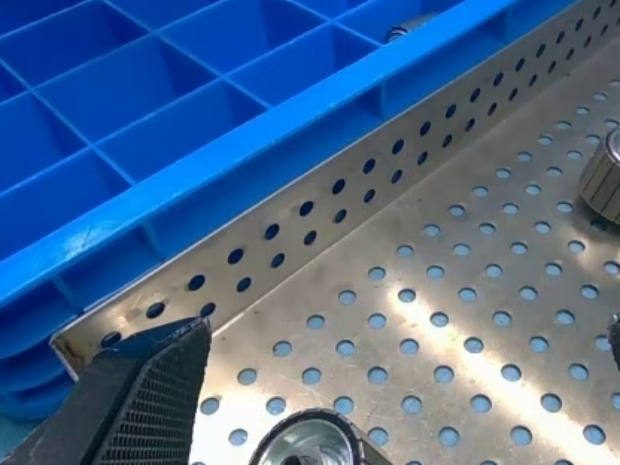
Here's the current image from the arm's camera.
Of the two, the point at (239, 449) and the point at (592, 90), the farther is the point at (592, 90).
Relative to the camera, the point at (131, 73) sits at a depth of 11.0 inches.
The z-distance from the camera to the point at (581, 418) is 7.5 inches.
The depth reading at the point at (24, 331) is 6.9 inches.
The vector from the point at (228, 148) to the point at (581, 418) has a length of 5.9 inches.
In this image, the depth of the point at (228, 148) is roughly 8.0 inches.
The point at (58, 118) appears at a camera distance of 9.7 inches.
